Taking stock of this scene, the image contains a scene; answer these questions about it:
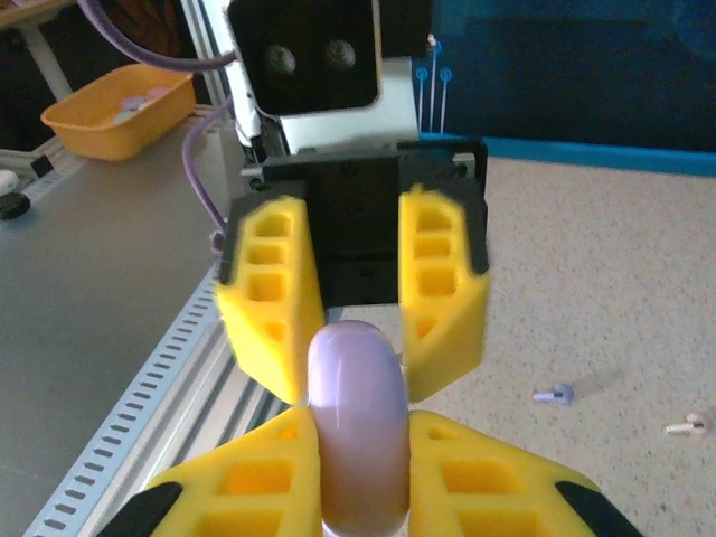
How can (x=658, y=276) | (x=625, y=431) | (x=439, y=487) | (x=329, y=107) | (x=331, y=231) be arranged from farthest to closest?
(x=658, y=276), (x=625, y=431), (x=331, y=231), (x=329, y=107), (x=439, y=487)

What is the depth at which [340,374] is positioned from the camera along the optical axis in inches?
3.34

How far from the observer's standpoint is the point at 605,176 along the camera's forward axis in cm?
60.5

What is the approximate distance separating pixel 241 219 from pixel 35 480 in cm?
36.2

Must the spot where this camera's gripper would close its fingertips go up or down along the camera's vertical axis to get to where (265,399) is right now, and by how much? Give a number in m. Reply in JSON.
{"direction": "down", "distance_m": 0.079}

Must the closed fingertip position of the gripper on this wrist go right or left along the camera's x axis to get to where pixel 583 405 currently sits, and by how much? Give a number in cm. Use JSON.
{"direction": "right", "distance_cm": 18.9}

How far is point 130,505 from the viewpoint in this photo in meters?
0.058

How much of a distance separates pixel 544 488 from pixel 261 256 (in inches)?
3.92

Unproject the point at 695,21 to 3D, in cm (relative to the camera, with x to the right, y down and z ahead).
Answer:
(42.1, -31.6, 54.6)

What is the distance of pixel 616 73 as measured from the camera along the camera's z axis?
607 mm

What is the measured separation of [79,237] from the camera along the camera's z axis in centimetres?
57.3

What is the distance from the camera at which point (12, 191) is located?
666 mm

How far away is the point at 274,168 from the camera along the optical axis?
162 mm

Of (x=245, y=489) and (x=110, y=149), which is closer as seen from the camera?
(x=245, y=489)

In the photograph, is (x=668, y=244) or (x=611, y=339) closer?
(x=611, y=339)

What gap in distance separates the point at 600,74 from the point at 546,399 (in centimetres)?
49.1

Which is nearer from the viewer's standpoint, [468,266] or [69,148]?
[468,266]

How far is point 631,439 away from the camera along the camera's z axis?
347mm

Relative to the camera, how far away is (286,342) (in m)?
0.114

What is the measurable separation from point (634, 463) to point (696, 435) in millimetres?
61

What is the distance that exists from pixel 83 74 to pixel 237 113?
183.8 centimetres

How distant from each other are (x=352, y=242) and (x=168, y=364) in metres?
0.327

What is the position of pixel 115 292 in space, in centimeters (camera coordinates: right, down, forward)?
(-27.9, 2.2, 49.8)

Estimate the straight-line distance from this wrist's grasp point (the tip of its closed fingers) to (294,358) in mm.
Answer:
30

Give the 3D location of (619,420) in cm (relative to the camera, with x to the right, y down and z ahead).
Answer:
(21.5, 12.2, 35.9)

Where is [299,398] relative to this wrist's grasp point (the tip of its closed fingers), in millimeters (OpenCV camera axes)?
(-17, -2, 20)

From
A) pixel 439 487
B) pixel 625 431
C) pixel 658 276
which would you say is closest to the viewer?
pixel 439 487
